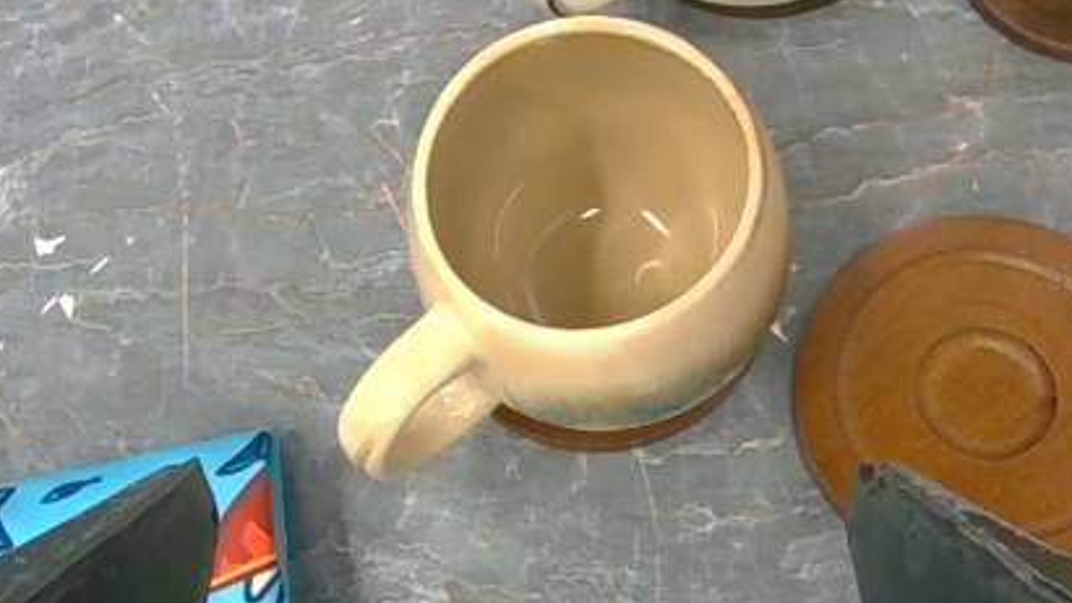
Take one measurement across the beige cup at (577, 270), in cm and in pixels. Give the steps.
True size ~ 9.0 cm
Endpoints: (411, 222), (766, 325)
Size in the image = sqrt((766 - 411)**2 + (325 - 222)**2) = 370 px
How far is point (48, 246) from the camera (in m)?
0.394
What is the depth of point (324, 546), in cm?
35.0
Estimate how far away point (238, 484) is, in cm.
32.2
